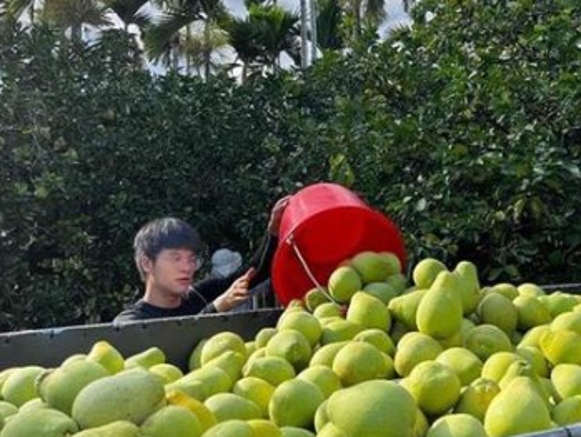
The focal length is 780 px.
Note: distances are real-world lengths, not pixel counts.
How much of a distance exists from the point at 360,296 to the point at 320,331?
204 millimetres

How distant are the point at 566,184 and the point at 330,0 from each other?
1715 centimetres

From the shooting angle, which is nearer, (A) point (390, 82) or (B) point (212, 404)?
(B) point (212, 404)

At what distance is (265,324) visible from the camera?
9.23 ft

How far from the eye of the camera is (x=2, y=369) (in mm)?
2458

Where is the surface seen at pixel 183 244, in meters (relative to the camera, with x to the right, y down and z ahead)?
(-0.45, 0.11, 3.32)

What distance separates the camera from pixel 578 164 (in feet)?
12.6

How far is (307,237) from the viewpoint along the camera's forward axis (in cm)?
286

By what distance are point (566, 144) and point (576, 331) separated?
86.7 inches

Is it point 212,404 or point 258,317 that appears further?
point 258,317

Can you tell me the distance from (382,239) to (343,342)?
34.4 inches

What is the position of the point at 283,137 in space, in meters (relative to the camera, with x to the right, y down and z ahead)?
(-0.05, -0.64, 6.18)

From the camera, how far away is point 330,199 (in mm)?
2918

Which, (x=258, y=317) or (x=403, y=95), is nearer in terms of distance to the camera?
(x=258, y=317)

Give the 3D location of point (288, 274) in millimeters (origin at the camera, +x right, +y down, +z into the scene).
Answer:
(-5, 210, 2957)

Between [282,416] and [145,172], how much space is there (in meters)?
4.20

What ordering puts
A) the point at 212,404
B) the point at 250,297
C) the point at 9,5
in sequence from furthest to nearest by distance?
the point at 9,5
the point at 250,297
the point at 212,404

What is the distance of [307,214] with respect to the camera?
284cm

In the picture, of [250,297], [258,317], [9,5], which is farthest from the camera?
[9,5]

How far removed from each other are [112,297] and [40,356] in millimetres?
2938

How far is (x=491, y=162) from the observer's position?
3.96 m

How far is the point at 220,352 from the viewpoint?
221cm

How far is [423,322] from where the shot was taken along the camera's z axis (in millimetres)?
2112
